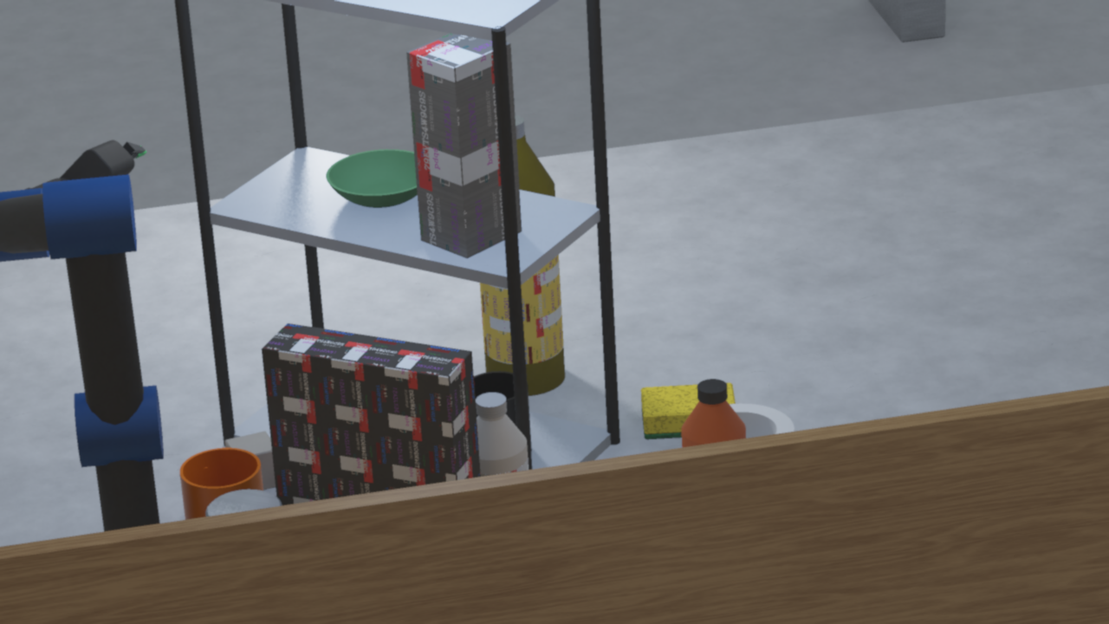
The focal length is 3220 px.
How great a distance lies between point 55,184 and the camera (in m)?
2.974

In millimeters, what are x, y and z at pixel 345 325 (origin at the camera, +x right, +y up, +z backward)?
(-241, -15, -3707)

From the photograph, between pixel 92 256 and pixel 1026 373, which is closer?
pixel 92 256

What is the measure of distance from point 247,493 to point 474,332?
2.044 ft

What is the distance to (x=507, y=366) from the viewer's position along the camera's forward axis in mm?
3521

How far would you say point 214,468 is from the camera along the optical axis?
3248mm

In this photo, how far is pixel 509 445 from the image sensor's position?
3.188 metres

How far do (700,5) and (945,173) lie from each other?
7.762 feet

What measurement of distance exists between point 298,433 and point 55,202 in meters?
0.337

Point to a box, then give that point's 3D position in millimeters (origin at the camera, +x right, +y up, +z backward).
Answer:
(458,144), at (-94, 164, -3157)

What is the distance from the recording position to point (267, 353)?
307.4 centimetres

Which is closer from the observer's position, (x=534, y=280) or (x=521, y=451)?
(x=521, y=451)

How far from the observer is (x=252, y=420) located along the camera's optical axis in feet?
11.444

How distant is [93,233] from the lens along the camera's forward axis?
2958mm

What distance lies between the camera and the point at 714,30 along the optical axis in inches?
243.74

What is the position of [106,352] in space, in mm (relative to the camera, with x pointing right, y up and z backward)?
(-424, -38, -3046)

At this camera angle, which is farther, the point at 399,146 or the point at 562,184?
the point at 399,146

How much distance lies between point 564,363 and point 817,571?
2.715 ft
